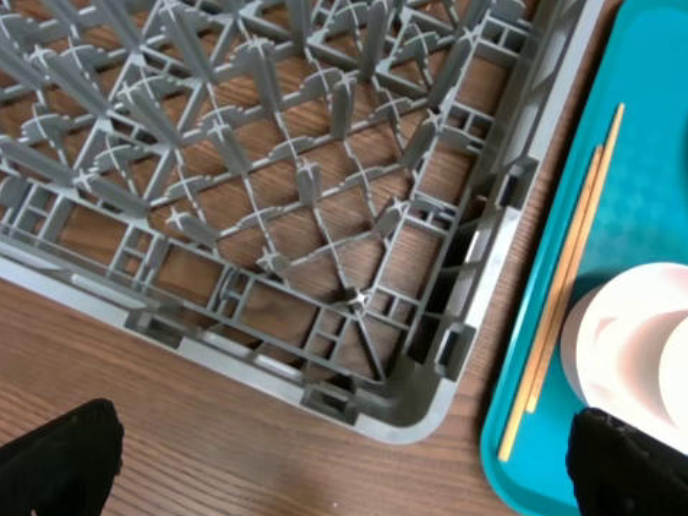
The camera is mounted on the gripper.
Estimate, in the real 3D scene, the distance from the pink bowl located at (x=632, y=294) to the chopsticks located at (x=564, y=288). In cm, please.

4.6 centimetres

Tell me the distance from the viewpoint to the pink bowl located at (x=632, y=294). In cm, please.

29.9 centimetres

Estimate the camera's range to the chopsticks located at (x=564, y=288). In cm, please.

33.6 centimetres

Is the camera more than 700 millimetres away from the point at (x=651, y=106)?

No

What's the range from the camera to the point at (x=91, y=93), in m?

0.295 metres

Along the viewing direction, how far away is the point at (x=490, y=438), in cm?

31.9 centimetres

